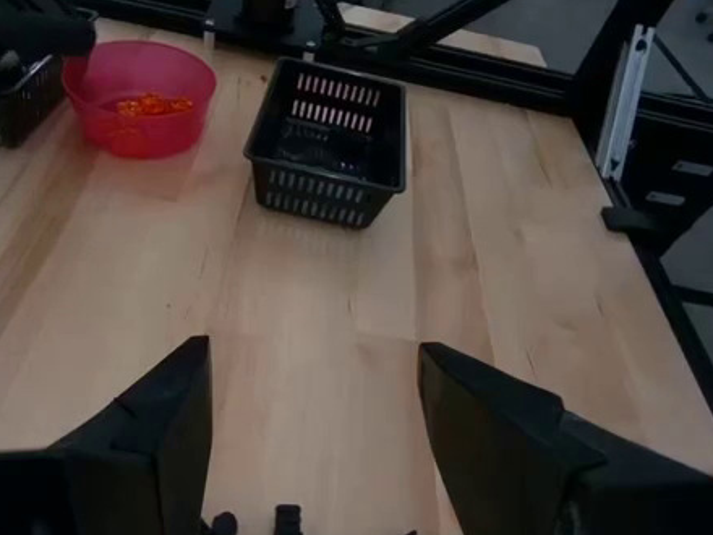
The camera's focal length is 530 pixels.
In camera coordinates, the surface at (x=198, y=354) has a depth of 3.6 in.
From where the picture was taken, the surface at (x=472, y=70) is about 24.2 in away.
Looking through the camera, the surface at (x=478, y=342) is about 14.1 in away.
